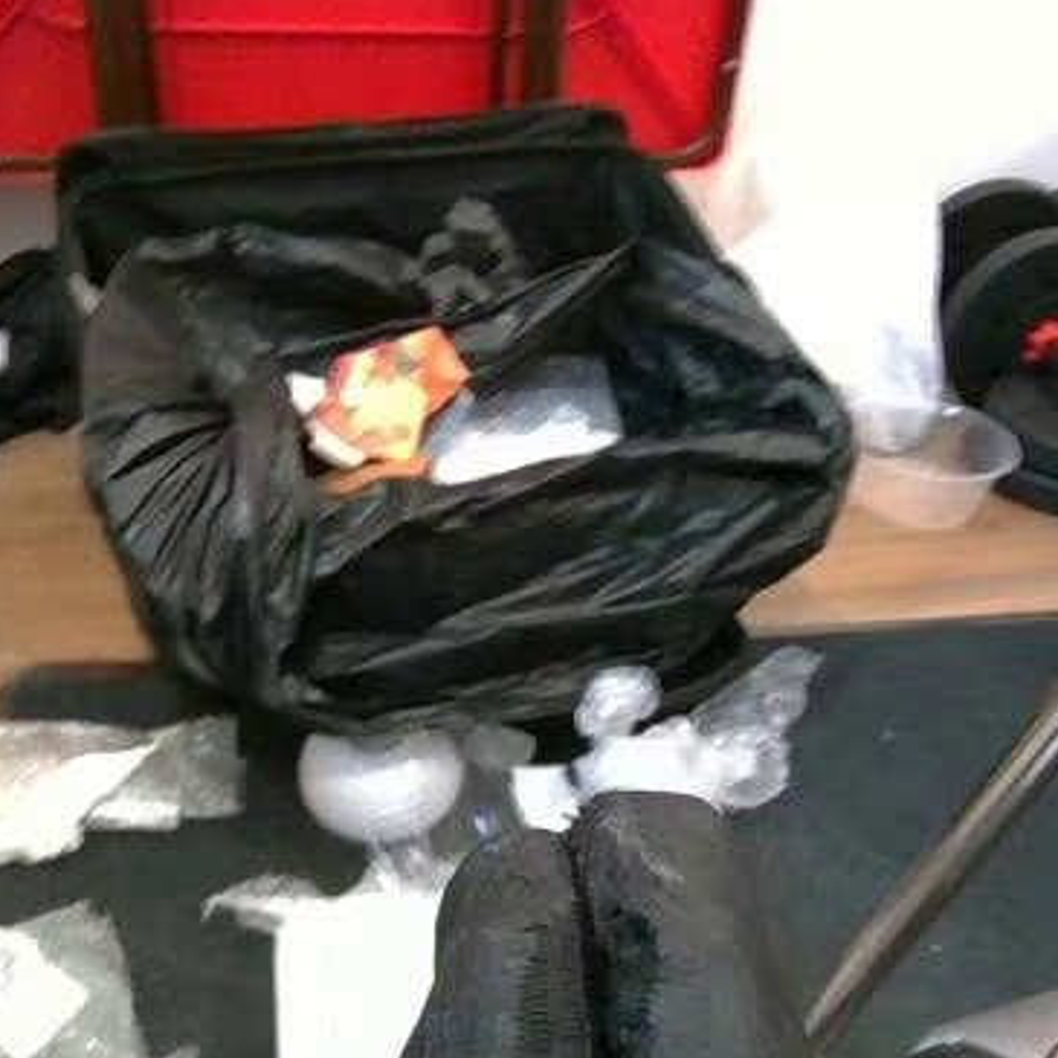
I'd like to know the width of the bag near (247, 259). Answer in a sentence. In reality, the bag near (247, 259) is 48.9 centimeters wide.
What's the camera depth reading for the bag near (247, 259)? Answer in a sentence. The image puts the bag near (247, 259) at a depth of 88.8 centimeters.
